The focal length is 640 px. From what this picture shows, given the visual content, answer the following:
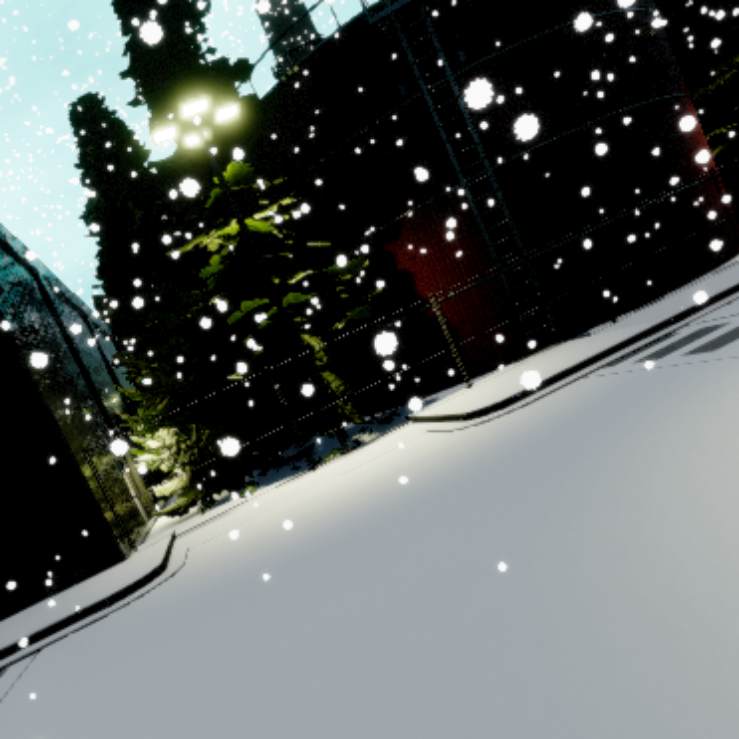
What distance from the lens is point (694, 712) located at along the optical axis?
10.3 ft

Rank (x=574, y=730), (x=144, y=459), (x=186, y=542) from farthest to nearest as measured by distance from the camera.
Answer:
(x=144, y=459) > (x=186, y=542) > (x=574, y=730)

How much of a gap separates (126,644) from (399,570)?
4.67 m

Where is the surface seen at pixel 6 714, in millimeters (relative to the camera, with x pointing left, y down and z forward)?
(4927, 4678, 8080)

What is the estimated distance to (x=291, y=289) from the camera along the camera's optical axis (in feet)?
67.0

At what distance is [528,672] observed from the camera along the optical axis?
4.07 meters

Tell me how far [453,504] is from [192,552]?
25.1 feet

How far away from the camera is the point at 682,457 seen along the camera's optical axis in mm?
6827

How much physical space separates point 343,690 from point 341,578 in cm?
279

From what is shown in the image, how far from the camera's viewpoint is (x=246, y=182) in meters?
20.1

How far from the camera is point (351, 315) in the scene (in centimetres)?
1908

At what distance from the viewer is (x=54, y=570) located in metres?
15.1

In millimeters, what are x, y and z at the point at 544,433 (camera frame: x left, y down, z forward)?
(-2883, 1096, 10574)

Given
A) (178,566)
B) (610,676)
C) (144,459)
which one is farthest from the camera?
(144,459)

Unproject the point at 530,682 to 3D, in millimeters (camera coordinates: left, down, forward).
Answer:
(-1038, 2029, 3957)

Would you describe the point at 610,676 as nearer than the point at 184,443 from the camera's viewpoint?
Yes

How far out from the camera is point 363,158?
2246 cm

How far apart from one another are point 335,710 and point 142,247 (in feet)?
61.7

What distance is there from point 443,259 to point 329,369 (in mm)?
5484

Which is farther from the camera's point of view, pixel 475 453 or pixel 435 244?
pixel 435 244

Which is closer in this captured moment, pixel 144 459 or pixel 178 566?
pixel 178 566

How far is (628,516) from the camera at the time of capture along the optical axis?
19.3ft

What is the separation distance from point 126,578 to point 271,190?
43.1 ft
